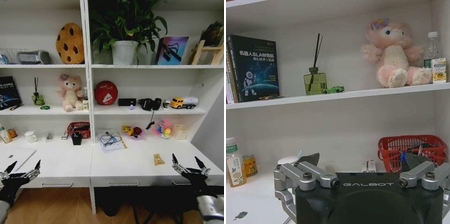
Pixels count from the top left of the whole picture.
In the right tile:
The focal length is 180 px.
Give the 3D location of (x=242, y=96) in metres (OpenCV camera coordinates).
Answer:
(-0.148, -0.024, 0.297)

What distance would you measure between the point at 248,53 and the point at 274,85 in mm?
66

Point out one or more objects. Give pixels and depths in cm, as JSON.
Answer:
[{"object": "diffuser", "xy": [314, 80], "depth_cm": 32.1}]

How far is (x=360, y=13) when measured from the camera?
0.303m

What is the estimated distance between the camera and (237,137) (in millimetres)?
377

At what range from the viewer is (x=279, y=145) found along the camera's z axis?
1.266ft

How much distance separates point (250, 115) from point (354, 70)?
233 mm

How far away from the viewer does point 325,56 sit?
33.1 centimetres

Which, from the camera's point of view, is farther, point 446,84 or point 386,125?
point 386,125

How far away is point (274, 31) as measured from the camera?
0.342 m

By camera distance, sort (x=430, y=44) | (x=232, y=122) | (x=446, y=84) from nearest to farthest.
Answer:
1. (x=446, y=84)
2. (x=430, y=44)
3. (x=232, y=122)

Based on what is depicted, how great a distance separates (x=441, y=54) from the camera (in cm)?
24.8

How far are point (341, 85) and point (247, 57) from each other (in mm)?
159

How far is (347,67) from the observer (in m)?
0.325

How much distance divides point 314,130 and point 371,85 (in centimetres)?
14.1

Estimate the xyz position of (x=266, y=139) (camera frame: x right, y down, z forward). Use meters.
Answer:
(-0.146, 0.056, 0.390)

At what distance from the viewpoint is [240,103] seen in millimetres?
276

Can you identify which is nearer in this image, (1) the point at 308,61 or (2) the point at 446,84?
(2) the point at 446,84
